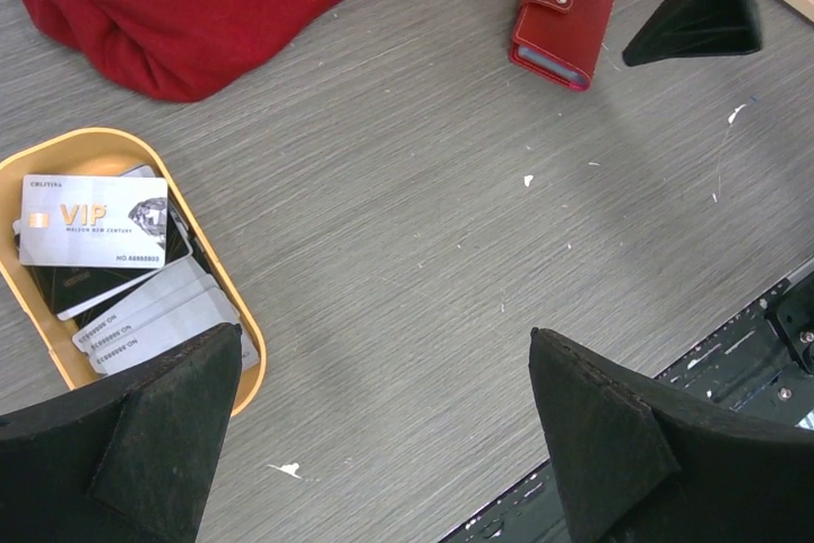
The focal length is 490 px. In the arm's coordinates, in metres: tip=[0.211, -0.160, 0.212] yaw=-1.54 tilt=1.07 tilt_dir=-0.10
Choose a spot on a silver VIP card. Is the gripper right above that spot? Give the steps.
Silver VIP card: at (94, 217)
Where the gripper would land: (323, 350)
Gap right in the picture ~ -0.140 m
Gap up in the picture ~ 0.075 m
Picture right, in the arm's axes = (cos(yaw), sin(yaw)) = (cos(-1.54), sin(-1.54)) = (0.031, -1.000)
Picture up, in the arm's axes = (-sin(yaw), cos(yaw)) = (1.000, 0.031)
Move = gap right * picture right + gap up * picture up = -0.140 * (0.031, -1.000) + 0.075 * (1.000, 0.031) = (0.071, 0.142) m
Goal = tip + move = (0.211, -0.160) + (0.071, 0.142) = (0.282, -0.018) m
Distance to move = sqrt(0.071**2 + 0.142**2) = 0.159 m
Lined up (within 0.02 m)? 0.159 >= 0.02, so no
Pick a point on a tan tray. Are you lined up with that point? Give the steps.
Tan tray: at (94, 152)
Where the gripper would land: (323, 350)
Gap right in the picture ~ -0.146 m
Gap up in the picture ~ 0.119 m
Picture right, in the arm's axes = (cos(yaw), sin(yaw)) = (cos(-1.54), sin(-1.54)) = (0.031, -1.000)
Picture up, in the arm's axes = (-sin(yaw), cos(yaw)) = (1.000, 0.031)
Move = gap right * picture right + gap up * picture up = -0.146 * (0.031, -1.000) + 0.119 * (1.000, 0.031) = (0.114, 0.150) m
Goal = tip + move = (0.211, -0.160) + (0.114, 0.150) = (0.325, -0.010) m
Distance to move = sqrt(0.114**2 + 0.150**2) = 0.188 m
Lined up (within 0.02 m)? 0.188 >= 0.02, so no
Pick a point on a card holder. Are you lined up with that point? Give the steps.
Card holder: at (560, 25)
Where the gripper would land: (323, 350)
Gap right in the picture ~ 0.182 m
Gap up in the picture ~ 0.262 m
Picture right, in the arm's axes = (cos(yaw), sin(yaw)) = (cos(-1.54), sin(-1.54)) = (0.031, -1.000)
Picture up, in the arm's axes = (-sin(yaw), cos(yaw)) = (1.000, 0.031)
Move = gap right * picture right + gap up * picture up = 0.182 * (0.031, -1.000) + 0.262 * (1.000, 0.031) = (0.268, -0.174) m
Goal = tip + move = (0.211, -0.160) + (0.268, -0.174) = (0.479, -0.334) m
Distance to move = sqrt(0.268**2 + (-0.174)**2) = 0.320 m
Lined up (within 0.02 m)? 0.320 >= 0.02, so no
